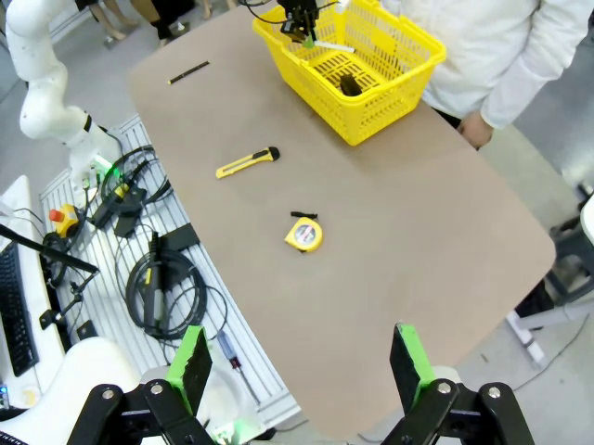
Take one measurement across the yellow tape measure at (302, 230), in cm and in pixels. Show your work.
True size ~ 5.9 cm
Edges: (291, 228), (322, 236)
Size in pixels = sqrt((322 - 291)**2 + (236 - 228)**2) = 32 px
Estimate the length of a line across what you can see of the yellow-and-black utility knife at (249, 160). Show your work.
True size ~ 14.3 cm
Edges: (216, 172), (278, 151)
Size in pixels = sqrt((278 - 216)**2 + (172 - 151)**2) = 65 px
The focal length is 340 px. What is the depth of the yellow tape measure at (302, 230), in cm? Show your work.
Depth = focal length * true size / size in pixels = 340 * 5.9 / 32 = 62.7 cm
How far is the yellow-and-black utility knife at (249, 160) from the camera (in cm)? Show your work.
Depth = focal length * true size / size in pixels = 340 * 14.3 / 65 = 74.8 cm
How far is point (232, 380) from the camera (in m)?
0.68
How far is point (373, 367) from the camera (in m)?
0.54
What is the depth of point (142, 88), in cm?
88.0
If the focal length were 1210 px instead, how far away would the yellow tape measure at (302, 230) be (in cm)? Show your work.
Depth = focal length * true size / size in pixels = 1210 * 5.9 / 32 = 223.1 cm
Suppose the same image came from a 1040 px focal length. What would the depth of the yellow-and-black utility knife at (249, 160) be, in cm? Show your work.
Depth = focal length * true size / size in pixels = 1040 * 14.3 / 65 = 228.8 cm
